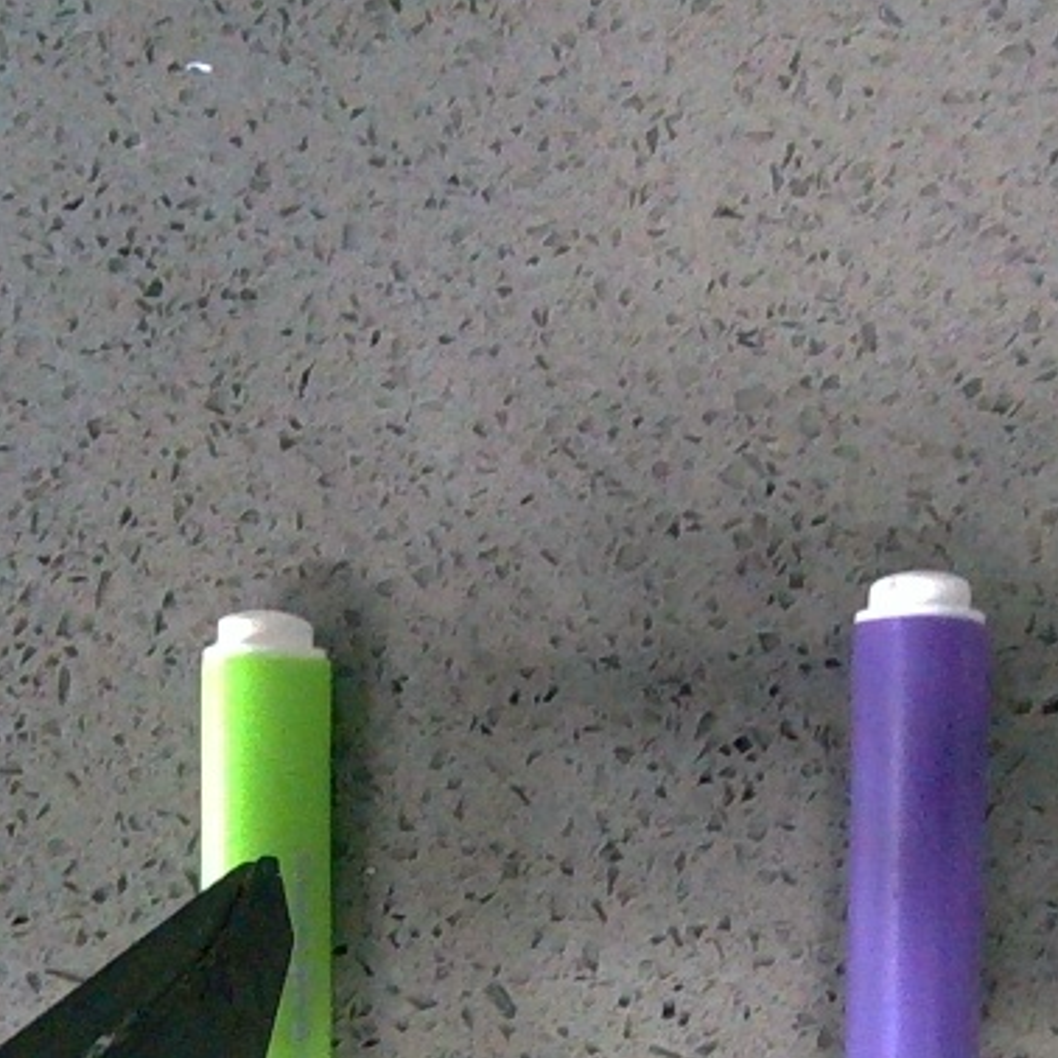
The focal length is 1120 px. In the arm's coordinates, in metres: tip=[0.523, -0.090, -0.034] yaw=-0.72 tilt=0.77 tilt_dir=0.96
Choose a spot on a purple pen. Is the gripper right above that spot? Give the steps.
Purple pen: at (916, 636)
Going straight down, the gripper lands at: (718, 920)
Error right in the picture ≈ 0.022 m
Error up in the picture ≈ 0.031 m
Picture right, in the arm's axes = (cos(yaw), sin(yaw)) = (cos(-0.72), sin(-0.72)) = (0.752, -0.659)
Picture up, in the arm's axes = (-sin(yaw), cos(yaw)) = (0.659, 0.752)
Move = error right * picture right + error up * picture up = 0.022 * (0.752, -0.659) + 0.031 * (0.659, 0.752) = (0.037, 0.009) m
Target = tip + move = (0.523, -0.090) + (0.037, 0.009) = (0.560, -0.081) m
Length of the move = sqrt(0.037^2 + 0.009^2) = 0.038 m
Lined up (within 0.02 m)? 0.038 >= 0.02, so no
